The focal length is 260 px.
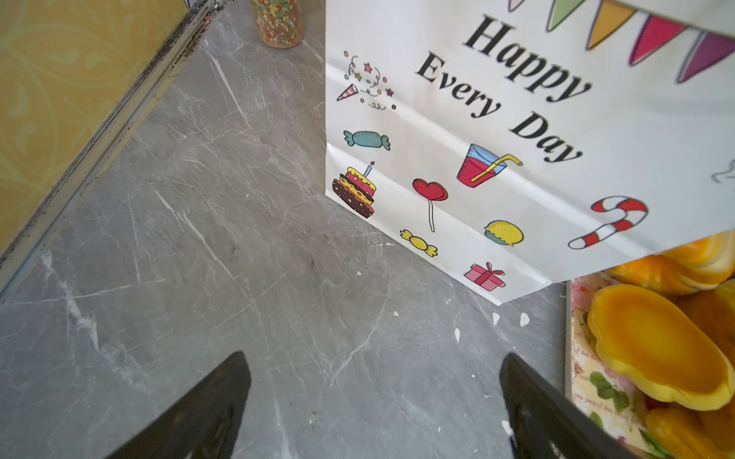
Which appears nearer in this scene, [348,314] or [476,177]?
[476,177]

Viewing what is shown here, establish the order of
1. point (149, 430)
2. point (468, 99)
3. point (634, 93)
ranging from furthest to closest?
1. point (468, 99)
2. point (634, 93)
3. point (149, 430)

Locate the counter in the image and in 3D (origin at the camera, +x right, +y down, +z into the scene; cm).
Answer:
(238,238), at (-13.0, 1.5, 25.3)

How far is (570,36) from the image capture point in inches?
3.66

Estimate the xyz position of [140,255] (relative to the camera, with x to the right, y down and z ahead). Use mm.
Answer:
(-212, 29, 237)

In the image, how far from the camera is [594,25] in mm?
88

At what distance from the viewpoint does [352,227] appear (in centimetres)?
27.1

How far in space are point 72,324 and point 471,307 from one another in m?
0.35

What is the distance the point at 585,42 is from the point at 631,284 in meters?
0.27

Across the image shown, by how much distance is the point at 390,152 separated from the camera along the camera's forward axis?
0.609 ft

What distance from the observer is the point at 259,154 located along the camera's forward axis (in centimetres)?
29.1

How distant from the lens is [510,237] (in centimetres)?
18.1

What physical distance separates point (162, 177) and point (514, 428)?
341 millimetres

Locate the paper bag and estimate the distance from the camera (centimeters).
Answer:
(437,119), 14.7 centimeters

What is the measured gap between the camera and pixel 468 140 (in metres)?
0.14

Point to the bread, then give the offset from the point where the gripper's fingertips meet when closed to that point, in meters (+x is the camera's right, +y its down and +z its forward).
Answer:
(655,345), offset (0.239, 0.046, 0.119)

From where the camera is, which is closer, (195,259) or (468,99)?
(468,99)

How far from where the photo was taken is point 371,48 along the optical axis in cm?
13.7

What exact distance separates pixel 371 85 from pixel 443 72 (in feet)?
0.15

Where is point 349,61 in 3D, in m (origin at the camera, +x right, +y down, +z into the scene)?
(-0.012, -0.088, 0.149)
